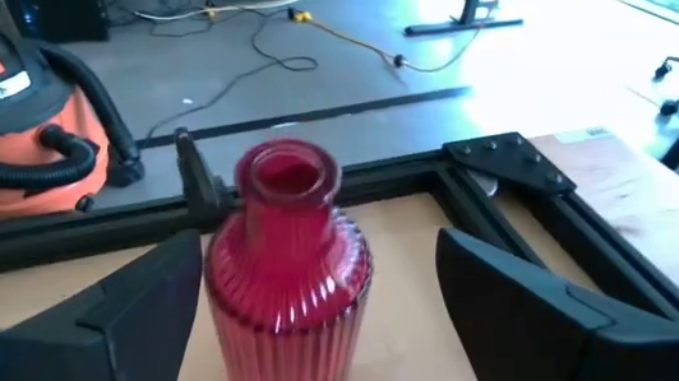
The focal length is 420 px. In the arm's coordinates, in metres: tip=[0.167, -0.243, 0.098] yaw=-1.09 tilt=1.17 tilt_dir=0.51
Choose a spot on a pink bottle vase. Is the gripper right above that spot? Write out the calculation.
Pink bottle vase: pixel (287, 268)
Spot straight below the gripper: (328, 299)
Error right in the image ≈ -0.012 m
Error up in the image ≈ 0.005 m
Image right, in the arm's axes = (cos(yaw), sin(yaw)) = (cos(-1.09), sin(-1.09)) = (0.462, -0.887)
Image up, in the arm's axes = (-sin(yaw), cos(yaw)) = (0.887, 0.462)
Move = error right × image right + error up × image up = -0.012 × (0.462, -0.887) + 0.005 × (0.887, 0.462) = (-0.001, 0.013) m
Goal = tip + move = (0.167, -0.243) + (-0.001, 0.013) = (0.166, -0.230) m
Length of the move = √((-0.001)² + 0.013²) = 0.013 m
Lined up (within 0.02 m)? 0.013 < 0.02, so yes
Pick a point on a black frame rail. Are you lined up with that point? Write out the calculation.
Black frame rail: pixel (27, 242)
Spot straight below the gripper: (328, 299)
Error right in the image ≈ -0.172 m
Error up in the image ≈ 0.082 m
Image right, in the arm's axes = (cos(yaw), sin(yaw)) = (cos(-1.09), sin(-1.09)) = (0.462, -0.887)
Image up, in the arm's axes = (-sin(yaw), cos(yaw)) = (0.887, 0.462)
Move = error right × image right + error up × image up = -0.172 × (0.462, -0.887) + 0.082 × (0.887, 0.462) = (-0.007, 0.190) m
Goal = tip + move = (0.167, -0.243) + (-0.007, 0.190) = (0.160, -0.053) m
Length of the move = √((-0.007)² + 0.190²) = 0.190 m
Lined up (within 0.02 m)? 0.190 ≥ 0.02, so no
